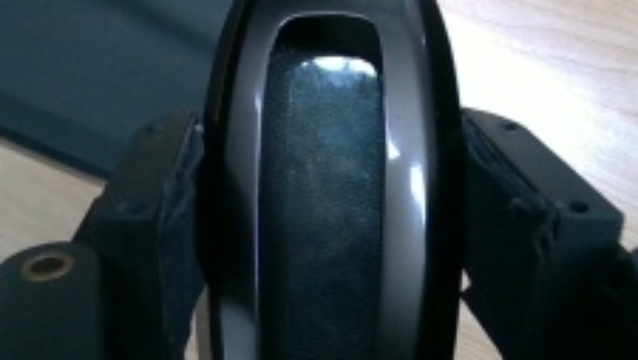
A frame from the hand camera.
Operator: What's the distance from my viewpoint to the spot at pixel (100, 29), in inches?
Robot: approximately 11.8 in
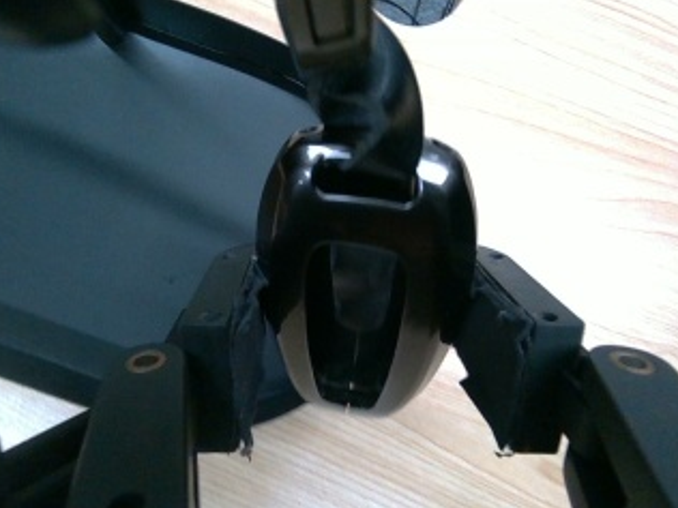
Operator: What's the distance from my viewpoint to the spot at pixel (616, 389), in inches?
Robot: approximately 2.5 in
